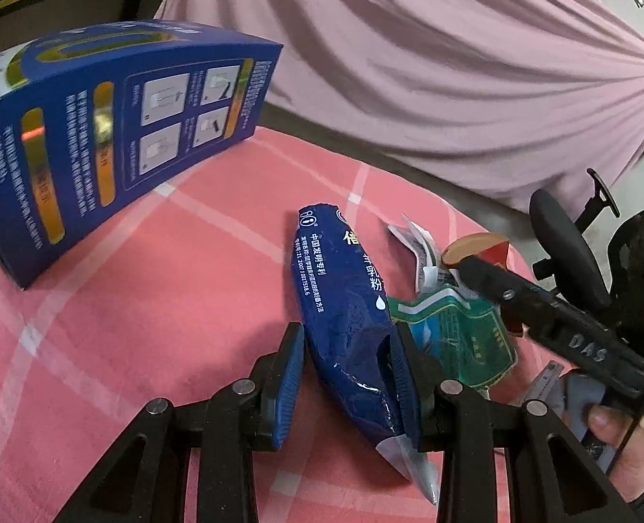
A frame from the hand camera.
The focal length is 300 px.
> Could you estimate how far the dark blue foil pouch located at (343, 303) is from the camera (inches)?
I'd estimate 5.1in.
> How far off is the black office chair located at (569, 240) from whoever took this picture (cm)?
The camera is 56.2cm from the black office chair located at (569, 240).
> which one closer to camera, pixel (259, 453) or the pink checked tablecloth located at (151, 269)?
Pixel (259, 453), by the look of it.
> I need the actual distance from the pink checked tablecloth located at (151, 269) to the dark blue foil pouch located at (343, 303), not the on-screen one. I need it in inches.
About 3.6in apart.
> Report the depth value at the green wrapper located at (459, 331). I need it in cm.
Its depth is about 14.7cm.
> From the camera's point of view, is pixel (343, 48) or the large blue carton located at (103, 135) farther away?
Pixel (343, 48) is deeper.
